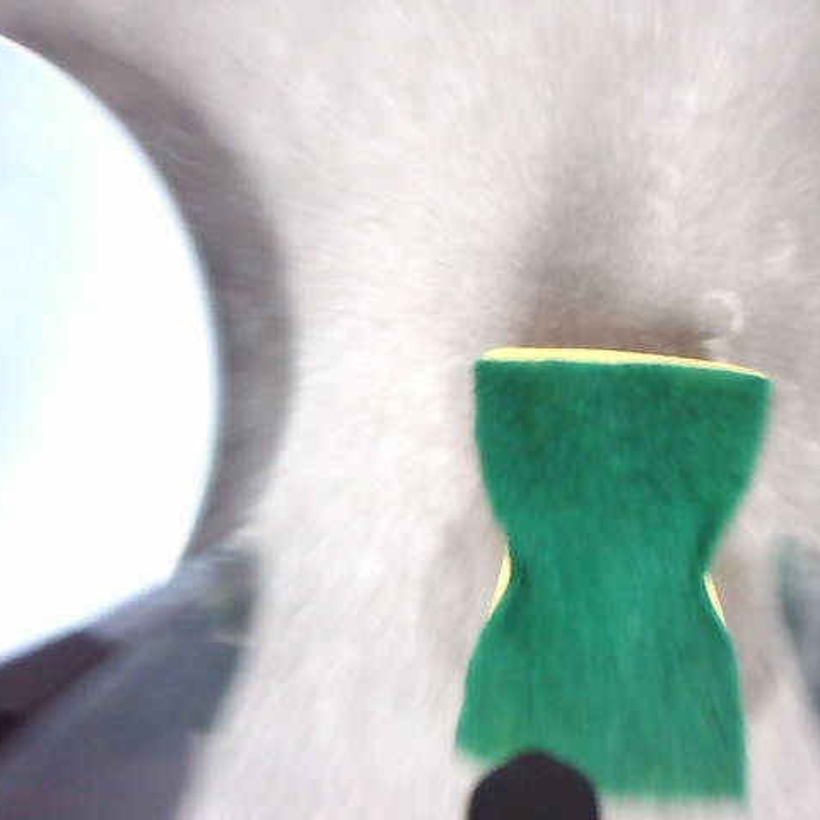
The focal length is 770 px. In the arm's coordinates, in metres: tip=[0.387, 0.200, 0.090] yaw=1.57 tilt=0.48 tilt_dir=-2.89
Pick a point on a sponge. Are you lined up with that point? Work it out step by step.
Sponge: pixel (619, 456)
Where the gripper would land: (540, 539)
Error right in the image ≈ 0.017 m
Error up in the image ≈ 0.019 m
Image right, in the arm's axes = (cos(yaw), sin(yaw)) = (cos(1.57), sin(1.57)) = (0.001, 1.000)
Image up, in the arm's axes = (-sin(yaw), cos(yaw)) = (-1.000, 0.001)
Move = error right × image right + error up × image up = 0.017 × (0.001, 1.000) + 0.019 × (-1.000, 0.001) = (-0.019, 0.017) m
Goal = tip + move = (0.387, 0.200) + (-0.019, 0.017) = (0.368, 0.217) m
Distance to move = √((-0.019)² + 0.017²) = 0.025 m
Lined up (within 0.02 m)? 0.025 ≥ 0.02, so no
